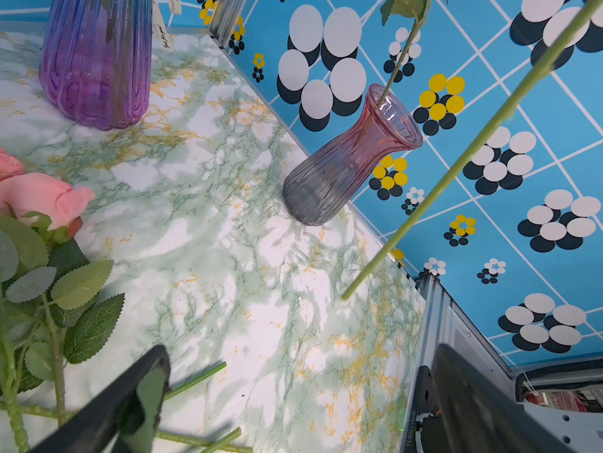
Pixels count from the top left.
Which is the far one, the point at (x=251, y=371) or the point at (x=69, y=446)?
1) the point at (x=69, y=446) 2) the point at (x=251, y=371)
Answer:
2)
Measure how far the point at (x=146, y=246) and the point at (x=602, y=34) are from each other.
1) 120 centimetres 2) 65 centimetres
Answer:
2)
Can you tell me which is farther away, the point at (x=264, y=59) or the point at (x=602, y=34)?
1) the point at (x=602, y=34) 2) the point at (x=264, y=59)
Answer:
2)
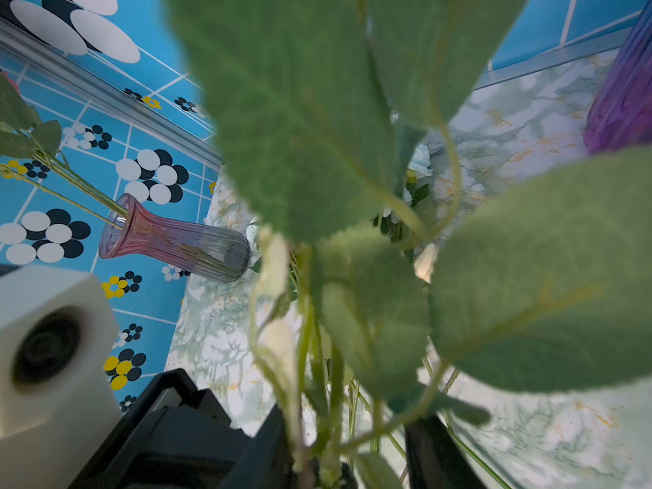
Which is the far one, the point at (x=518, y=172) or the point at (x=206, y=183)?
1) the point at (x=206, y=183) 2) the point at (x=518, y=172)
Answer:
1)
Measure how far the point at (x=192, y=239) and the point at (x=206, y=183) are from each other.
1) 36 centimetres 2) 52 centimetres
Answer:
1)
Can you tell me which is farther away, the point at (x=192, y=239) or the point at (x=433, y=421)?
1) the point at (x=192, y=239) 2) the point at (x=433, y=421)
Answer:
1)
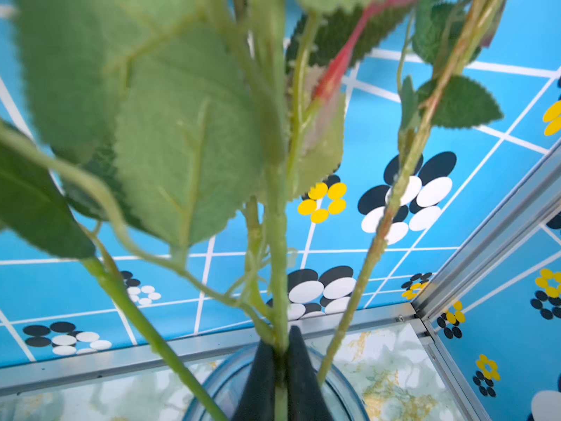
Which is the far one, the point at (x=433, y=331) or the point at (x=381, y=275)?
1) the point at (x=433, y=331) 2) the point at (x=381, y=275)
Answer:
1)
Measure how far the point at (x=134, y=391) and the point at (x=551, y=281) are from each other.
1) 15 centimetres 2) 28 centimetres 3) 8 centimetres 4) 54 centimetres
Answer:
4)
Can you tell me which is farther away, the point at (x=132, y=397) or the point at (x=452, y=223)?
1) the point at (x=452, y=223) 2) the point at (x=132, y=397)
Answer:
1)
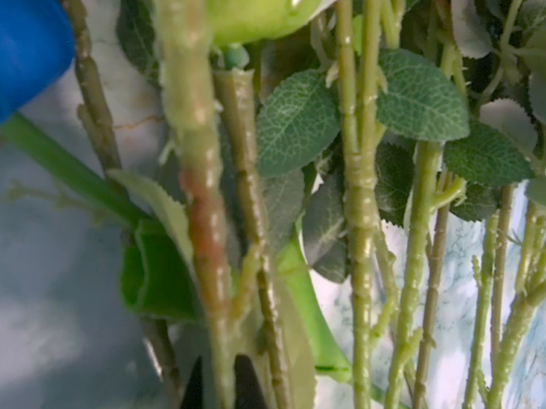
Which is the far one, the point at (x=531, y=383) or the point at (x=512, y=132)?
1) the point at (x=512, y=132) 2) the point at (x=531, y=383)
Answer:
2)
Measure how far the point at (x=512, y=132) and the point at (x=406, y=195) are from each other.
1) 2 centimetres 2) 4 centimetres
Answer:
2)
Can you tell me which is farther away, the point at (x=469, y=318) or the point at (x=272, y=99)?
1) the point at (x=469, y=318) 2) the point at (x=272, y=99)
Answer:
1)
